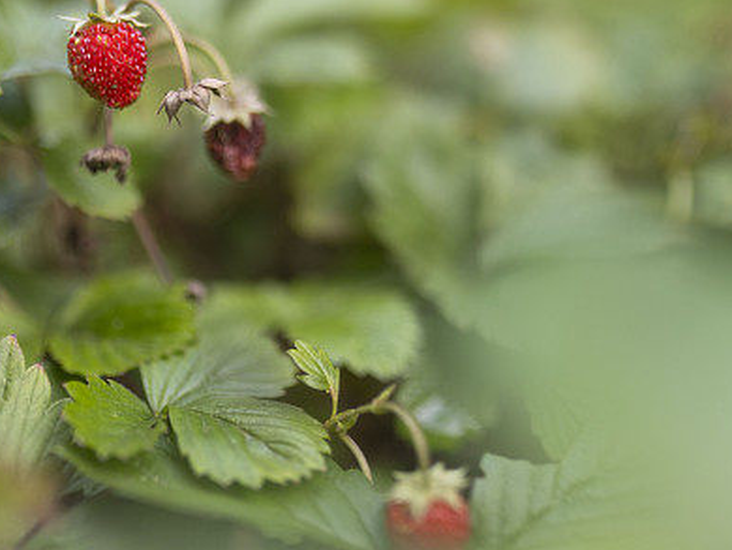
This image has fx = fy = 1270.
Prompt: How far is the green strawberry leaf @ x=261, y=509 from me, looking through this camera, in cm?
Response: 16.1 centimetres.

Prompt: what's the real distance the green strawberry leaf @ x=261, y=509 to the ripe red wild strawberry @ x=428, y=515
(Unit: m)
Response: 0.022 metres.

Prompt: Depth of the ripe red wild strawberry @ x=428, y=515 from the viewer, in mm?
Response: 165 millimetres.

